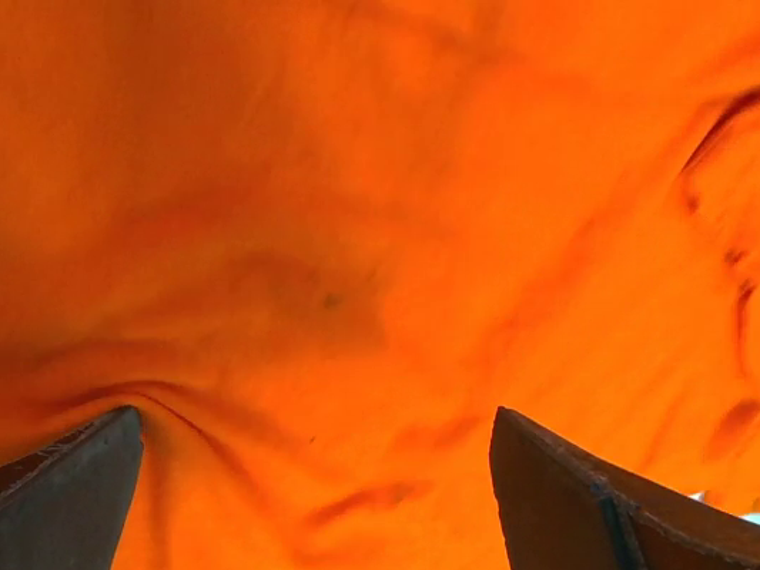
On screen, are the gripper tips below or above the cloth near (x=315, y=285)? below
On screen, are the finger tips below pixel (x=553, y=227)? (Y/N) Y
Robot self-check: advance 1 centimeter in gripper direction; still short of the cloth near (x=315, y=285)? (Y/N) Y
